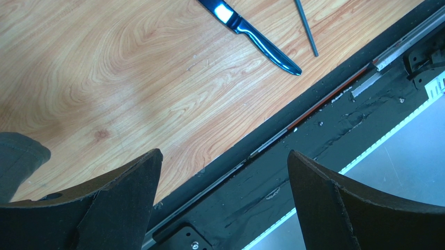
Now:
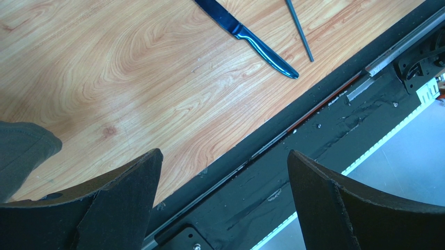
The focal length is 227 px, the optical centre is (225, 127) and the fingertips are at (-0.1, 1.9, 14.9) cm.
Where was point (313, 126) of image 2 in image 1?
[314, 124]
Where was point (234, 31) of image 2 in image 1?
[233, 25]
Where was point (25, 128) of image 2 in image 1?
[8, 140]
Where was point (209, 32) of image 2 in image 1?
[205, 26]
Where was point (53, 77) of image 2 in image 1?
[37, 79]
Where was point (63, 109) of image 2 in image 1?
[50, 113]
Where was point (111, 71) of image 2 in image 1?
[99, 71]
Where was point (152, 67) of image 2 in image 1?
[144, 66]
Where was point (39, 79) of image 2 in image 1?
[21, 81]
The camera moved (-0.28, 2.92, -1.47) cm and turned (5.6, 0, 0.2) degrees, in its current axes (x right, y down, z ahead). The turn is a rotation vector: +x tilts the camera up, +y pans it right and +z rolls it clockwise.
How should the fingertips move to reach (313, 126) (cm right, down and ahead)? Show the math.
In image 1: (314, 124)
Lens distortion: small
Corrected for the turn = (314, 124) rotated by (-5.6, 0, -0.2) degrees = (314, 146)
Disparity in y = 146 − 126 = 20 px
Pixels from centre = 146 − 127 = 19 px
Depth = (focal length × move down − pixels from centre × move ahead) / disparity = (227 × 2.92 − 19 × (-1.47)) / 20 = (662.84 − (-27.93)) / 20 = 690.77 / 20 = 34.5 cm
Right of the camera = (x − centre x) × depth / focal length = (313 − 225) × 34.5 / 227 = 13.4 cm
Down from the camera = (y − centre y) × depth / focal length = (126 − 127) × 34.5 / 227 = -0.2 cm
From the fingertips = (right, down, depth) − fingertips = (13.4, -0.2, 34.5) − (-0.1, 1.9, 14.9) = (13.5, -2.1, 19.6) cm
Between the fingers? no
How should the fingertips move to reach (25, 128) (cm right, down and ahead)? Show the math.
In image 1: (8, 140)
Lens distortion: small
Corrected for the turn = (8, 140) rotated by (-5.6, 0, -0.2) degrees = (6, 163)
Disparity in y = 163 − 128 = 35 px
Pixels from centre = 163 − 127 = 36 px
Depth = (focal length × move down − pixels from centre × move ahead) / disparity = (227 × 2.92 − 36 × (-1.47)) / 35 = (662.84 − (-52.92)) / 35 = 715.76 / 35 = 20.5 cm
Right of the camera ≈ -18.4 cm
Down from the camera ≈ 0.1 cm
From the fingertips = (right, down, depth) − fingertips = (-18.4, 0.1, 20.5) − (-0.1, 1.9, 14.9) = (-18.3, -1.8, 5.6) cm
Between the fingers? no
